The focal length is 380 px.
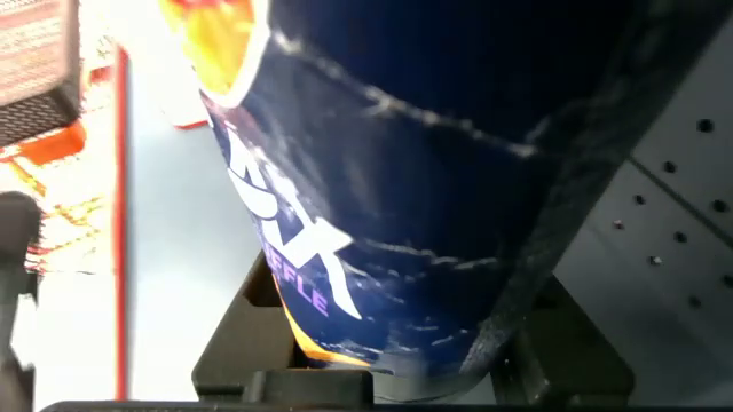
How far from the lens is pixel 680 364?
185 mm

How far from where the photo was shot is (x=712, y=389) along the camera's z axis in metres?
0.178

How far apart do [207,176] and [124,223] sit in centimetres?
6.9

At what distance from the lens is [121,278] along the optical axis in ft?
0.827

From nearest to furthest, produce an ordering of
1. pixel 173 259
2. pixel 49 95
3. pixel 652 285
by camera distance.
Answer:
pixel 652 285, pixel 173 259, pixel 49 95

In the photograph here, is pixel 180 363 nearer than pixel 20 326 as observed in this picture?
Yes

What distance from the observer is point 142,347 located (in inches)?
8.85

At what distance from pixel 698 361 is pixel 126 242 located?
1.157ft

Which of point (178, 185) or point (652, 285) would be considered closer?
point (652, 285)

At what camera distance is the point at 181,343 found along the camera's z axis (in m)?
0.224

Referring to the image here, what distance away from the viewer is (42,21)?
62.4 centimetres

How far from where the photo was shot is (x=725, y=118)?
145 mm

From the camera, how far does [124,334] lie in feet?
0.754

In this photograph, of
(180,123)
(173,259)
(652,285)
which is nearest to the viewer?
(652,285)

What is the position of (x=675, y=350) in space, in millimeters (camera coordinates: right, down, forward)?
(158, 74, 188)

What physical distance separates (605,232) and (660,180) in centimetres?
4.8

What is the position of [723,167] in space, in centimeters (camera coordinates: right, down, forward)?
(14.8, -1.5, 15.3)

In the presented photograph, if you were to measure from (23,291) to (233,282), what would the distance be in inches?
11.68

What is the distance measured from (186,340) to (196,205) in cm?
10.2

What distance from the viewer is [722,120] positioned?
0.482 ft

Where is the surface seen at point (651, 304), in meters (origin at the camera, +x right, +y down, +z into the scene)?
(0.154, 0.054, 0.199)

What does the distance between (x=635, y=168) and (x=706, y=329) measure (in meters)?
0.086
